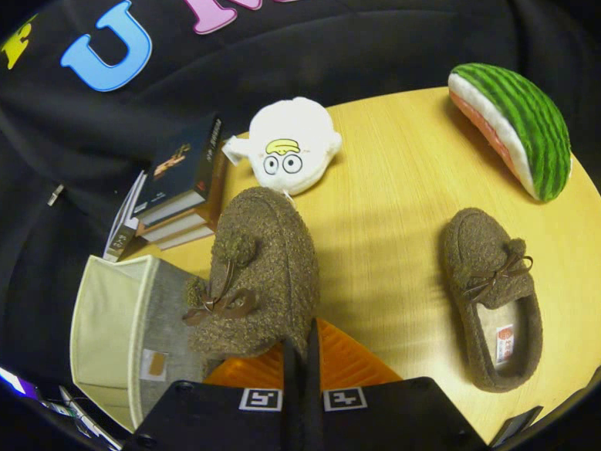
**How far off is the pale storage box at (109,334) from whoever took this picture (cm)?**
27.7 cm

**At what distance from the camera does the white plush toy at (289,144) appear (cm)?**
35.6 cm

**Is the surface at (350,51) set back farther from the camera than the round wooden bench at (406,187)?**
yes

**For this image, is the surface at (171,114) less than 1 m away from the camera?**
yes

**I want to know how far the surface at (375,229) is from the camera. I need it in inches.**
13.1 in

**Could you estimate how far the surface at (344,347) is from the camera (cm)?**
10.8 cm

